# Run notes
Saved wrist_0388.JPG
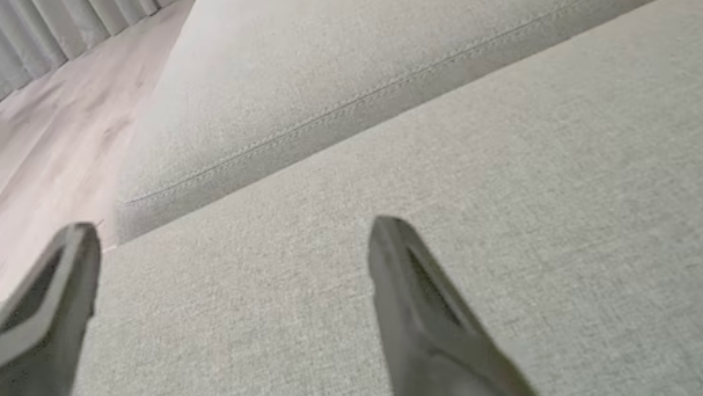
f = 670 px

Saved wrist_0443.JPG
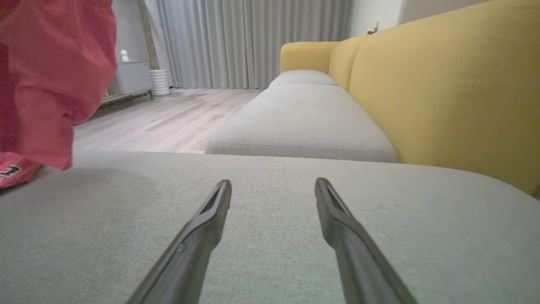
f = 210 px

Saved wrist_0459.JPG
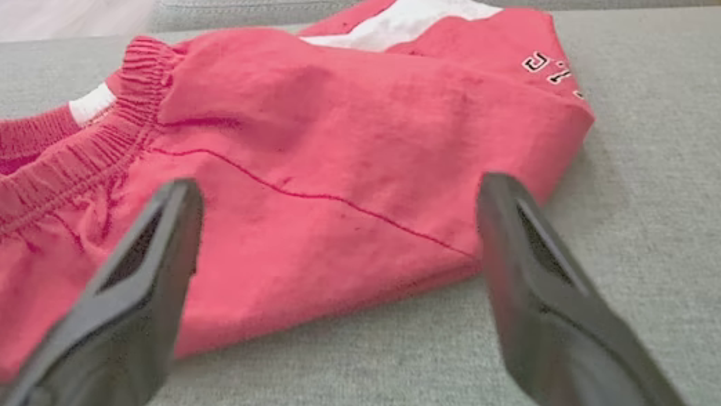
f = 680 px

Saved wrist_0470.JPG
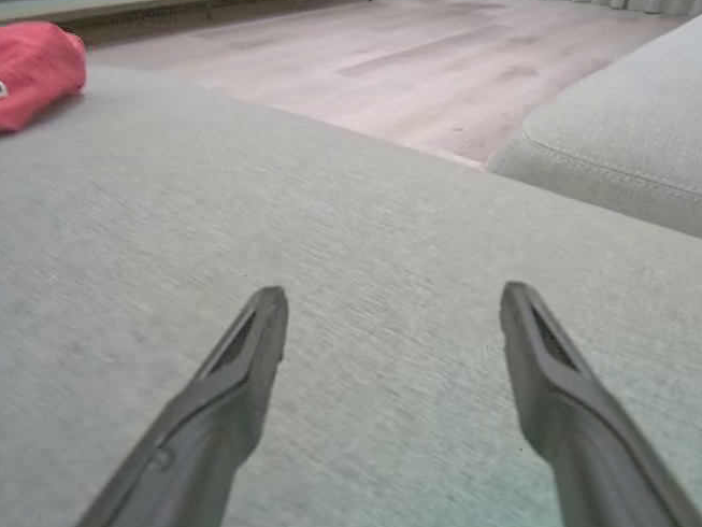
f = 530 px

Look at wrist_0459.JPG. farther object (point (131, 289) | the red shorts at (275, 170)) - the red shorts at (275, 170)
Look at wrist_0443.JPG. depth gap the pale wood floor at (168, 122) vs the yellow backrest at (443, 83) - 144.1 centimetres
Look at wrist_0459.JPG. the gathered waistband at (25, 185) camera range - 21.7 centimetres
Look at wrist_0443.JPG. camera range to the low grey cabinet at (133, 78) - 242.6 centimetres
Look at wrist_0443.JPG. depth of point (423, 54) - 54.8 centimetres
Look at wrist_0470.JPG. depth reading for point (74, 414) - 14.9 centimetres
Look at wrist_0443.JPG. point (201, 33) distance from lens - 328.1 centimetres
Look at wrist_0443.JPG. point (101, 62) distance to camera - 27.2 centimetres
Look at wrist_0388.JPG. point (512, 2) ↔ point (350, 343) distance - 41.6 centimetres
